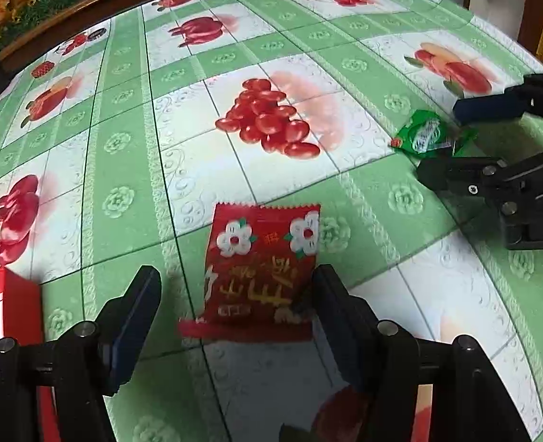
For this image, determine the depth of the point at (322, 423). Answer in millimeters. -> 98
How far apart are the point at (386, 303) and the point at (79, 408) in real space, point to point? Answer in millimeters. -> 120
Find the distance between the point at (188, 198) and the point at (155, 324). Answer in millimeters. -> 72
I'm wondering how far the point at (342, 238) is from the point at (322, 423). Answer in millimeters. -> 86
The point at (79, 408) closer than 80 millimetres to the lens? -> Yes
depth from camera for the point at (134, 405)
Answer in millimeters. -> 104
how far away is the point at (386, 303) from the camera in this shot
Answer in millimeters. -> 122
